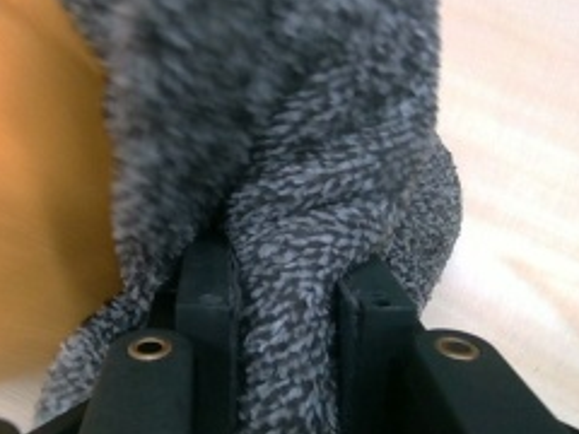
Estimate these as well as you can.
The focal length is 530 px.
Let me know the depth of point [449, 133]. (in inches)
7.4
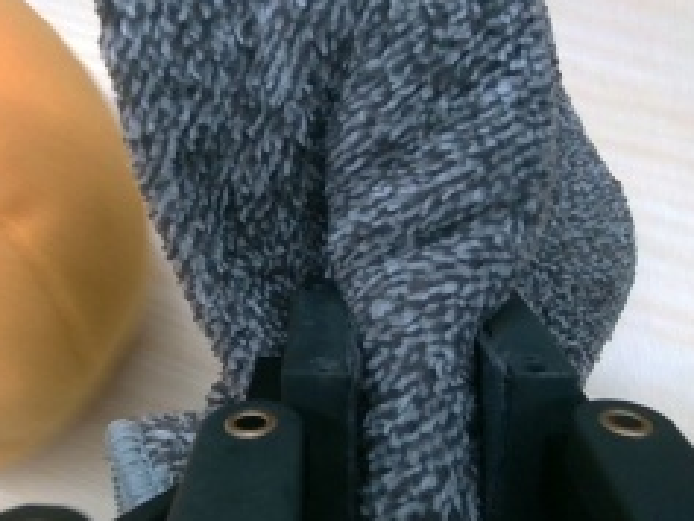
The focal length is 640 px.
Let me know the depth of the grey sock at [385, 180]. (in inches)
3.5
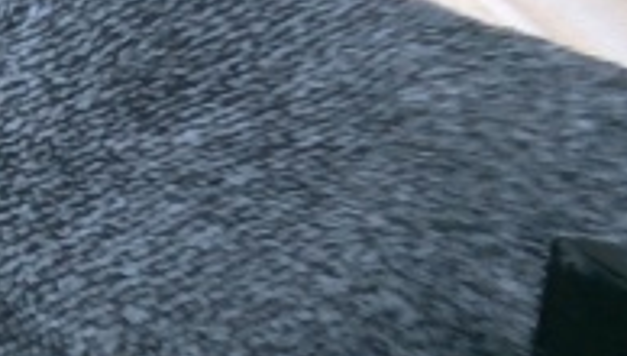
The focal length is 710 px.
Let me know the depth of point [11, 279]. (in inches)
3.7
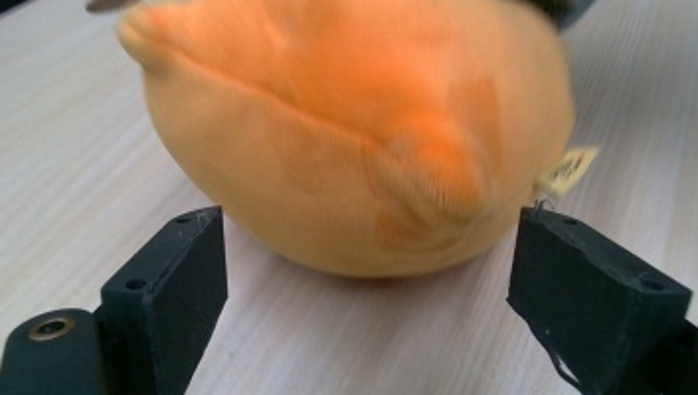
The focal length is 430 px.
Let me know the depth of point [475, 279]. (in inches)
6.2
